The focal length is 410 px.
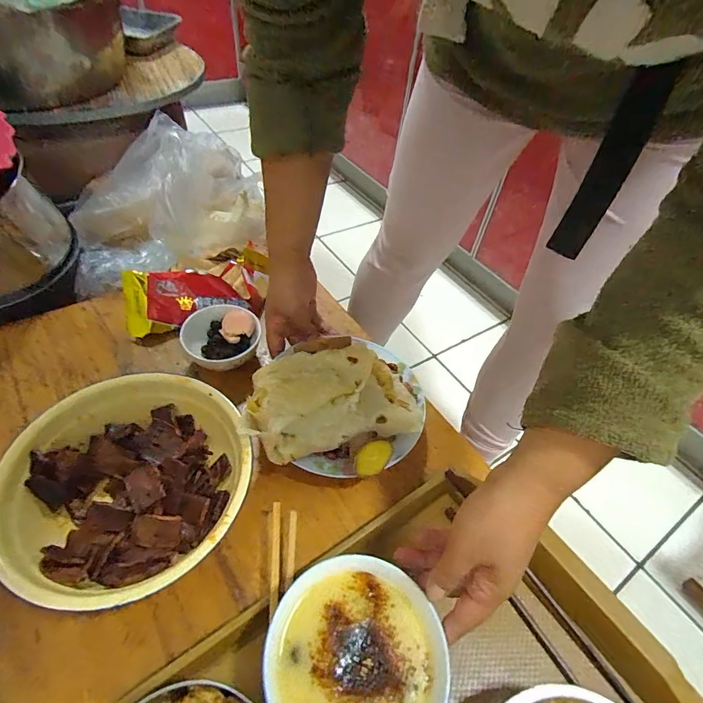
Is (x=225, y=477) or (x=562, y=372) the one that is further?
(x=225, y=477)

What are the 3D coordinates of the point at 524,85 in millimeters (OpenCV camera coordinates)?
(188, -289, 454)

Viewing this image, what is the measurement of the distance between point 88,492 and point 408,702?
35.6 cm

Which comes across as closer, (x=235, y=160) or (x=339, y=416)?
(x=339, y=416)

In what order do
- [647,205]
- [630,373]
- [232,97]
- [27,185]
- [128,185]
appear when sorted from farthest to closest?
[232,97], [128,185], [27,185], [647,205], [630,373]

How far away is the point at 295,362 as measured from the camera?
0.46 meters

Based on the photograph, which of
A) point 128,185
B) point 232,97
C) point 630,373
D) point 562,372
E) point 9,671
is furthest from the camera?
point 232,97

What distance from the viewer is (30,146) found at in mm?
703

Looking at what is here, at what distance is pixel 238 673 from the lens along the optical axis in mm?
343

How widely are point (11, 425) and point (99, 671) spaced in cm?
28.9

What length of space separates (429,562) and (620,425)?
0.626ft

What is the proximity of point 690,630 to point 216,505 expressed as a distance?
0.93m

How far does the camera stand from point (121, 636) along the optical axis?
13.69 inches

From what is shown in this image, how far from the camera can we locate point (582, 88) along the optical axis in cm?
41.4

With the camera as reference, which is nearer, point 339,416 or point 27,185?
point 339,416

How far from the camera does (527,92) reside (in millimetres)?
458

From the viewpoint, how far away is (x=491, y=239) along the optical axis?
1172 millimetres

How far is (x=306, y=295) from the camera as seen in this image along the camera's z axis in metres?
0.51

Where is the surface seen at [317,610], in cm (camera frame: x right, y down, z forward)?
(-2.7, 21.0, 33.2)

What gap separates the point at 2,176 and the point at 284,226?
0.35 metres

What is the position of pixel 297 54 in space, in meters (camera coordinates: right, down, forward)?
(-0.046, -0.249, 0.349)

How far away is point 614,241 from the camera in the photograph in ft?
1.63

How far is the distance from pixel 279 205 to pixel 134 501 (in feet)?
1.11
